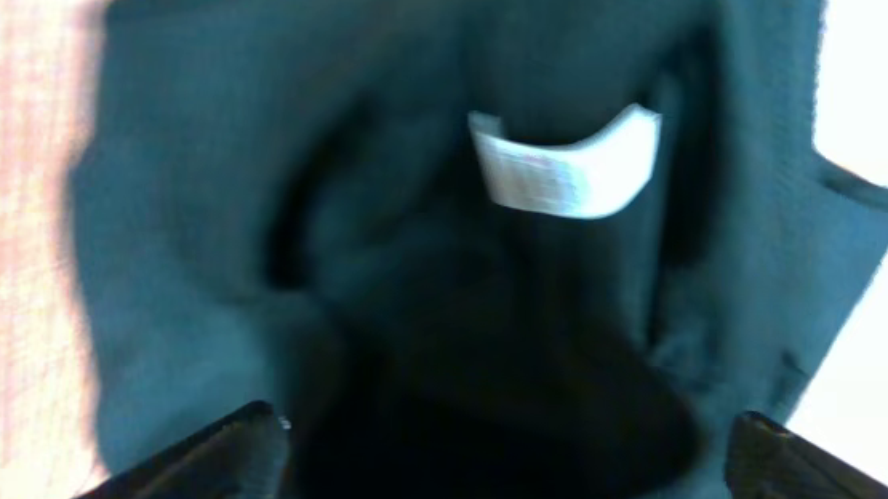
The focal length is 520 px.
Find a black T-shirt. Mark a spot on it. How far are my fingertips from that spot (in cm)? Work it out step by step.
Where the fingertips would meet: at (500, 430), depth ≈ 9.5 cm
Black T-shirt: at (509, 357), depth ≈ 18.4 cm
Forward = object depth - fingertip depth = 18.4 - 9.5 = 8.9 cm
Right of the fingertips ≈ 0.2 cm
Down from the fingertips ≈ 0.6 cm
Distance = √(forward² + right² + down²) = √(8.9² + 0.2² + 0.6²) = 8.9 cm
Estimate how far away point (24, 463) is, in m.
0.23
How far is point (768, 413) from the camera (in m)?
0.19
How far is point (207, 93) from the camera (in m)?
0.15
